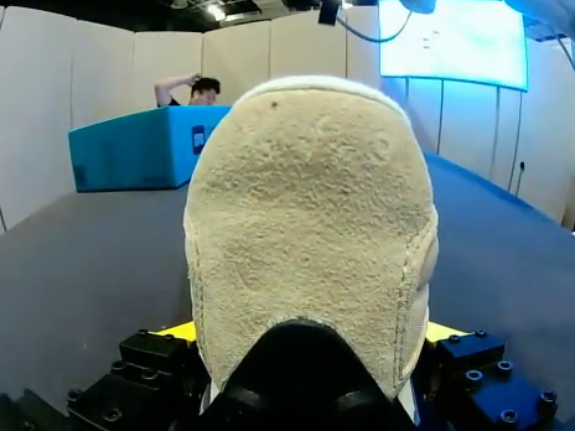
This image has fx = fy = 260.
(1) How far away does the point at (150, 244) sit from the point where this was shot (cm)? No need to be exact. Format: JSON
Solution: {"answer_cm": 24}
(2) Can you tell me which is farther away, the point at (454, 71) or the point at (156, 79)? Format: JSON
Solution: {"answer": "point at (156, 79)"}
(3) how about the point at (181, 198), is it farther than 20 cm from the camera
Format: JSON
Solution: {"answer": true}
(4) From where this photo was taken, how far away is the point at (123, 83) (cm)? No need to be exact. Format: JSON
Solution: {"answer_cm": 187}
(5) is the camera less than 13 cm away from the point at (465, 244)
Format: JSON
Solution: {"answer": false}
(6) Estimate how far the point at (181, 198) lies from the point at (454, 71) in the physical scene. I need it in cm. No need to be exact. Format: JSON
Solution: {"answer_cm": 169}
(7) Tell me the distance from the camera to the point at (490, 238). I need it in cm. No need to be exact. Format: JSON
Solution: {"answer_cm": 23}
